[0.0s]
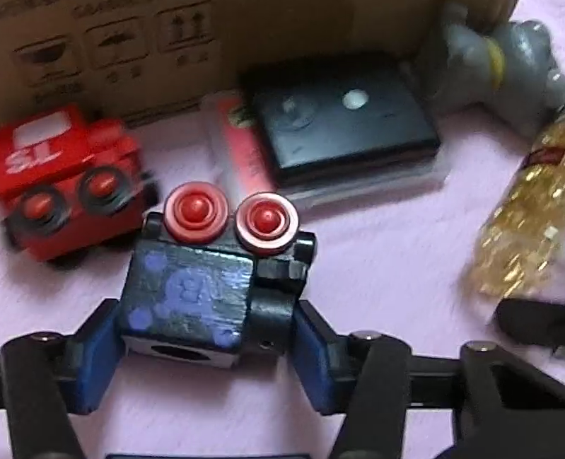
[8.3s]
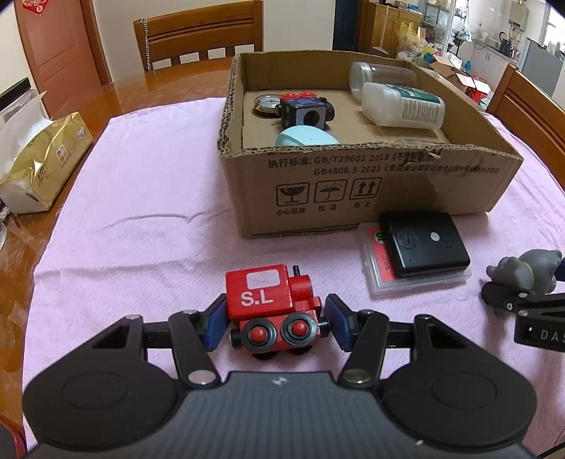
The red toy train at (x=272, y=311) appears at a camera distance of 0.13 metres.
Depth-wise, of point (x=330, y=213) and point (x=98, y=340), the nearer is point (x=98, y=340).
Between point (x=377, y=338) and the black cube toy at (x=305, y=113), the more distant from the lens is the black cube toy at (x=305, y=113).
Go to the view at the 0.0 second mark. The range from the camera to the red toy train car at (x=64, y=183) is 0.15 metres.
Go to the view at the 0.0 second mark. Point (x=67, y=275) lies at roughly 0.16 metres from the camera.
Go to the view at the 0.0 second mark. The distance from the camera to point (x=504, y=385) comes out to 0.09 metres.
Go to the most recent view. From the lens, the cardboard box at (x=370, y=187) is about 0.16 metres away.
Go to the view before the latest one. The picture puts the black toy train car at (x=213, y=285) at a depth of 0.14 metres.
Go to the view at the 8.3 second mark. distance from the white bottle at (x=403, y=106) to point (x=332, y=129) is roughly 0.08 metres
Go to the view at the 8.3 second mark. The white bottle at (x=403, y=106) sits 0.22 metres from the camera.
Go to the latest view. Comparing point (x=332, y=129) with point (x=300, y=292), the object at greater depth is point (x=332, y=129).
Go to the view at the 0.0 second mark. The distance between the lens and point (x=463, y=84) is 0.19 metres.
